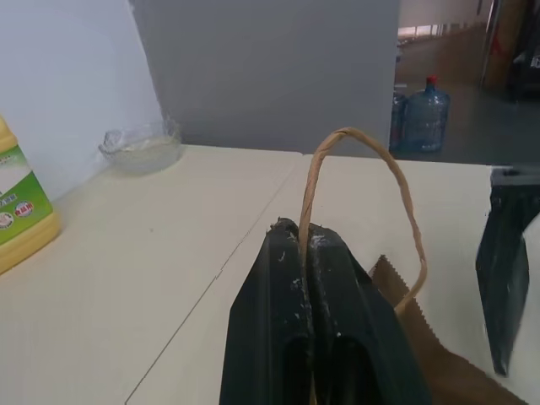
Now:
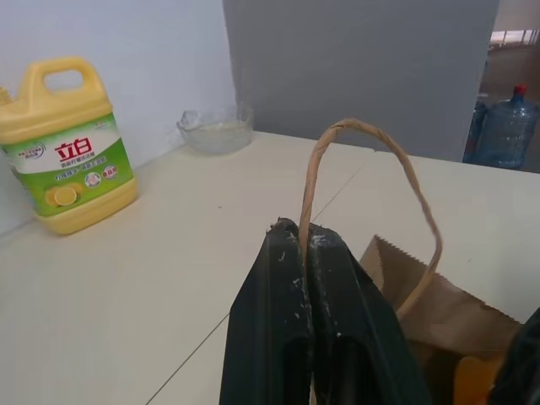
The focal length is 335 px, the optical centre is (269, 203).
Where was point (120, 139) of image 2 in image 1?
[31, 172]
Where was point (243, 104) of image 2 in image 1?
[169, 117]
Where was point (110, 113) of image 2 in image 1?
[15, 146]
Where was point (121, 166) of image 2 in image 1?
[36, 201]
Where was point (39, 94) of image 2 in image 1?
out of view
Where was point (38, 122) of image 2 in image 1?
out of view
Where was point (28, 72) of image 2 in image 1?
out of view
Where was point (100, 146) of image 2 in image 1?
[8, 183]
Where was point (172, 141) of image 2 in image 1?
[96, 164]
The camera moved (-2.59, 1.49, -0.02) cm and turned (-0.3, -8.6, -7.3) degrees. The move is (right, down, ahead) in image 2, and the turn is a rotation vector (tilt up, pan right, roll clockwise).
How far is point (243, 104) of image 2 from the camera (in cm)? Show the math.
Same point in image 1: (169, 117)
Lens distortion: small
Without the rotation = (169, 117) rotated by (0.3, 8.6, 7.3) degrees = (233, 109)
Disparity in x = 233 - 243 = -10 px
Pixels from centre = 233 - 269 = -36 px
Depth = (focal length * move right - pixels from centre * move ahead) / disparity = (335 * (-2.59) - (-36) * (-0.02)) / (-10) = (-867.65 - 0.72) / (-10) = -868.37 / (-10) = 86.8 cm
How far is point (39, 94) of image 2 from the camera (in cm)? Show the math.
Same point in image 1: out of view, so can't triangulate
Depth: about 42.9 cm
